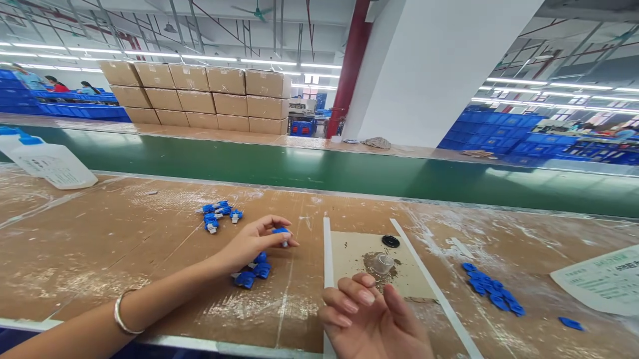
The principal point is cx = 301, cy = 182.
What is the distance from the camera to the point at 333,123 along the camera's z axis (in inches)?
74.81

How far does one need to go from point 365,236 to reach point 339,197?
0.585 ft

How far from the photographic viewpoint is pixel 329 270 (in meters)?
0.284

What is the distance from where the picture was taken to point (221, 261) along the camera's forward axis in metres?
0.208

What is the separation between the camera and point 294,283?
0.261 metres

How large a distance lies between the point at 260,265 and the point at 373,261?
0.209m

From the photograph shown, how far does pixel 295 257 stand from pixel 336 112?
199.6cm

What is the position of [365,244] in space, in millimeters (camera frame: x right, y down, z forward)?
(136, 175, 338)

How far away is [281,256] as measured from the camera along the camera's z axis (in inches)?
11.94

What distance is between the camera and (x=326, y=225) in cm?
38.4

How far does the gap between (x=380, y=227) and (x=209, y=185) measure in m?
0.530

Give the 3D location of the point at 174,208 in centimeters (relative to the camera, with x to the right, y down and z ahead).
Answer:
(-32.8, 8.9, 41.0)

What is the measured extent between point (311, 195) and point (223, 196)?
0.264 m

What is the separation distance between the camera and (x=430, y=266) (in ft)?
1.008

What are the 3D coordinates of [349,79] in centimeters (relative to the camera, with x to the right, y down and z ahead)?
(49.2, -139.6, 162.8)

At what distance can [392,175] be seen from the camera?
1508 millimetres

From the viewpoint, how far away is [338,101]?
1723 millimetres
